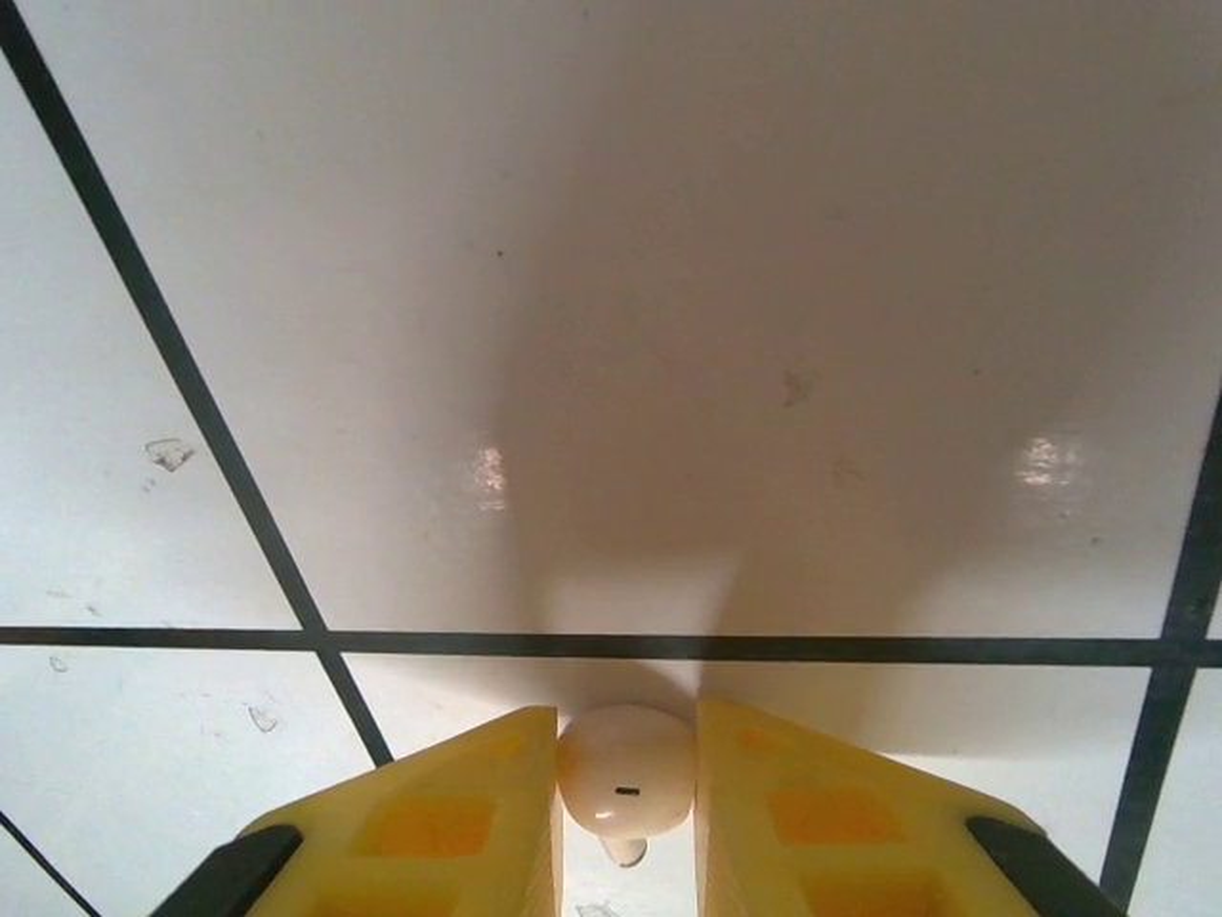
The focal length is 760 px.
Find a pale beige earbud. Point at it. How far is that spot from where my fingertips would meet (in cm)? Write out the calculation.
Where the fingertips would meet: at (627, 744), depth ≈ 9.3 cm
Pale beige earbud: at (625, 755), depth ≈ 9.0 cm
Forward = object depth - fingertip depth = 9.0 - 9.3 = -0.3 cm
Right of the fingertips ≈ 0.0 cm
Down from the fingertips ≈ 0.0 cm
Total distance = sqrt(forward^2 + right^2 + down^2) = sqrt((-0.3)^2 + 0.0^2 + 0.0^2) = 0.3 cm
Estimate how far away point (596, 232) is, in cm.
6.4
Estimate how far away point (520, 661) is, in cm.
9.6
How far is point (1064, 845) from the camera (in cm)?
9.4
